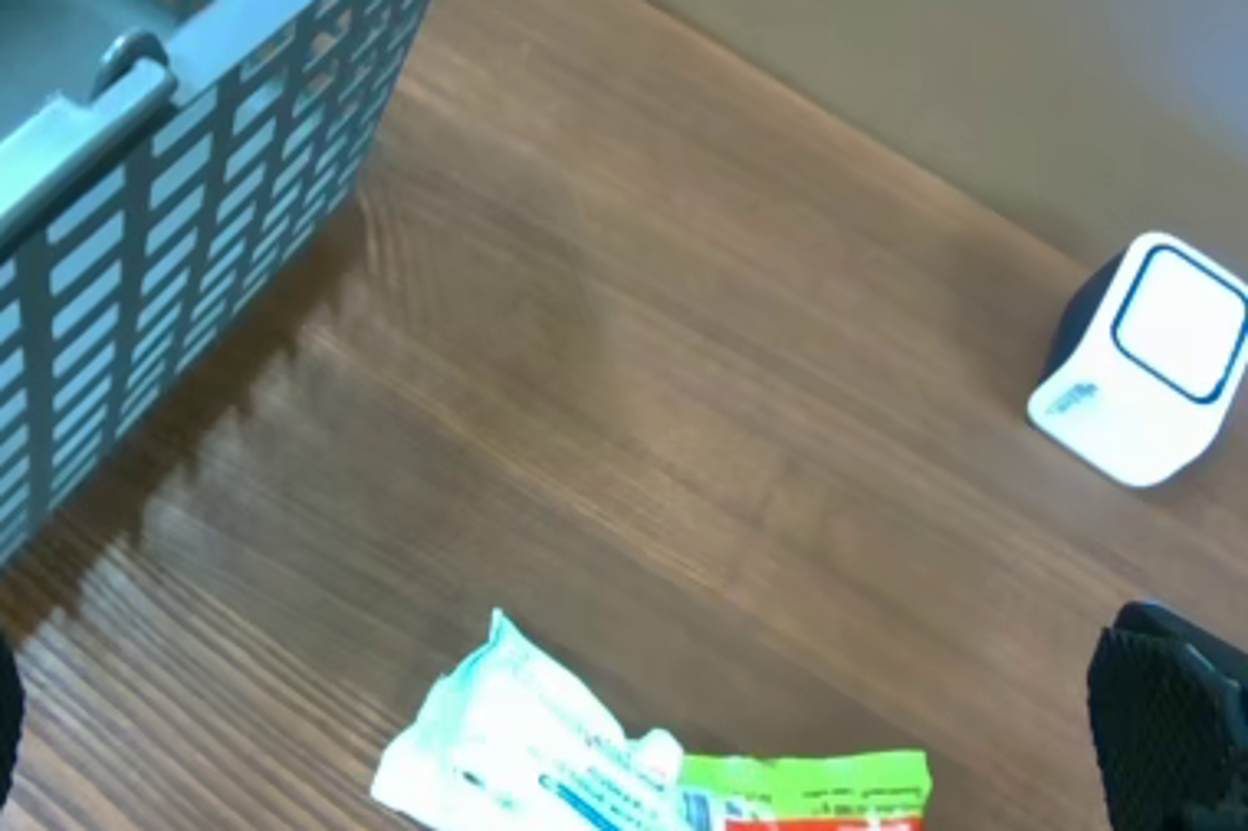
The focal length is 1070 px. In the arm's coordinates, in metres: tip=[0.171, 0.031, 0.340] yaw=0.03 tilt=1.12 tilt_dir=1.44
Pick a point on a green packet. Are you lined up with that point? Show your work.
Green packet: pixel (796, 816)
Going straight down, the gripper lands: below the image
Error right in the image ≈ 0.206 m
Error up in the image ≈ 0.055 m
Image right, in the arm's axes = (cos(yaw), sin(yaw)) = (cos(0.03), sin(0.03)) = (1.000, 0.030)
Image up, in the arm's axes = (-sin(yaw), cos(yaw)) = (-0.030, 1.000)
Move = error right · image right + error up · image up = 0.206 · (1.000, 0.030) + 0.055 · (-0.030, 1.000) = (0.204, 0.061) m
Goal = tip + move = (0.171, 0.031) + (0.204, 0.061) = (0.375, 0.092) m
Length of the move = √(0.204² + 0.061²) = 0.213 m
Lined up (within 0.02 m)? 0.213 ≥ 0.02, so no
